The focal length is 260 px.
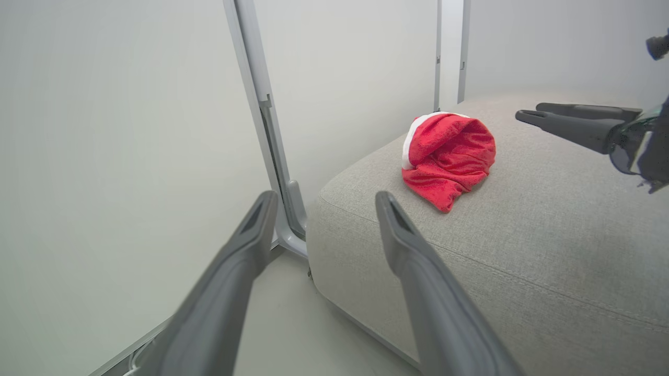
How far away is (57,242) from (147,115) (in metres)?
0.270

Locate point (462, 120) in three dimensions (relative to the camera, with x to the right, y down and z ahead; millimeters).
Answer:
(178, -84, 354)

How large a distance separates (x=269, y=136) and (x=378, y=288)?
493 mm

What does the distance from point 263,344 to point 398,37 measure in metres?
1.161

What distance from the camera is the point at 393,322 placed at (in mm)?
404

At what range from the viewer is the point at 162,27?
465 mm

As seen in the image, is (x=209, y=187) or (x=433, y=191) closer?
(x=433, y=191)

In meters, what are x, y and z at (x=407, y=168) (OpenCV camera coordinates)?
(0.116, -0.019, 0.405)

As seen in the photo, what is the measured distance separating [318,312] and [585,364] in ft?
1.720

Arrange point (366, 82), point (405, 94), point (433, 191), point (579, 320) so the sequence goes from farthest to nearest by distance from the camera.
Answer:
1. point (405, 94)
2. point (366, 82)
3. point (433, 191)
4. point (579, 320)

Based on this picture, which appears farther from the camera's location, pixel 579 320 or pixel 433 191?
pixel 433 191

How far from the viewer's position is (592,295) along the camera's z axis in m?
0.233

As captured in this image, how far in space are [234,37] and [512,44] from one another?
99.3cm

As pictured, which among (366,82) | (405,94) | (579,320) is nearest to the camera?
(579,320)

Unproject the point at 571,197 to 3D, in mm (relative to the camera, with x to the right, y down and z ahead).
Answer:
(309, 22, 322)

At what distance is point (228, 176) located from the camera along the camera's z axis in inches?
24.87

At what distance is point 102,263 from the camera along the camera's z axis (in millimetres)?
470

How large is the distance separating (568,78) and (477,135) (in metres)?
0.804

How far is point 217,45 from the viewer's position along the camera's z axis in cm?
54.6

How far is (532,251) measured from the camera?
10.93 inches

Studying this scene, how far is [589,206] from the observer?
30.4 centimetres

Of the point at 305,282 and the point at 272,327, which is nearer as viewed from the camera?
the point at 272,327

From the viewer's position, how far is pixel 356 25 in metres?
0.847
